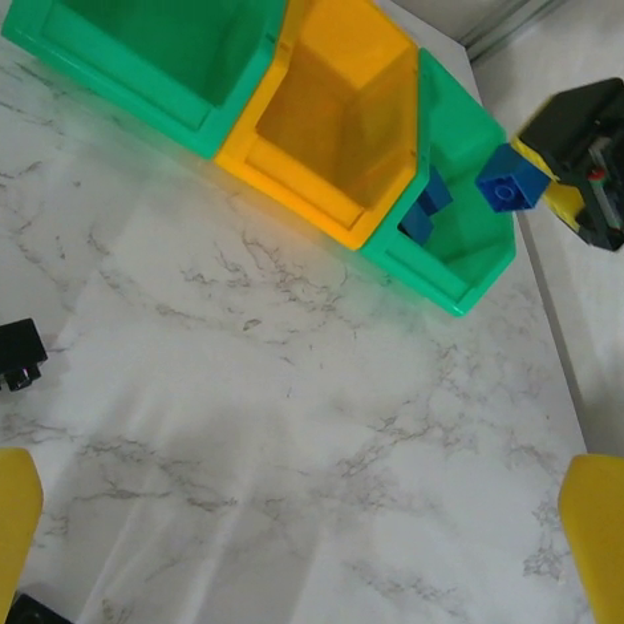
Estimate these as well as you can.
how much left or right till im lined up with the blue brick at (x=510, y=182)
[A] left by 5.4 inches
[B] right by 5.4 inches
B
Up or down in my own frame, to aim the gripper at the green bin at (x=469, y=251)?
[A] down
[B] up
A
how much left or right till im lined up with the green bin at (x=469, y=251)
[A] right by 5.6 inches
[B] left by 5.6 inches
A
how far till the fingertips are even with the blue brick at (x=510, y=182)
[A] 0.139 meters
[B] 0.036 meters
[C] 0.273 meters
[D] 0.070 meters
C
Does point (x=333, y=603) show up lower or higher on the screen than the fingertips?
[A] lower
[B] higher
A
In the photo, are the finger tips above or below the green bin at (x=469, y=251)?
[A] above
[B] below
B
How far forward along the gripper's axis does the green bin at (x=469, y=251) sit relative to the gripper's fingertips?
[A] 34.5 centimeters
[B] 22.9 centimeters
A
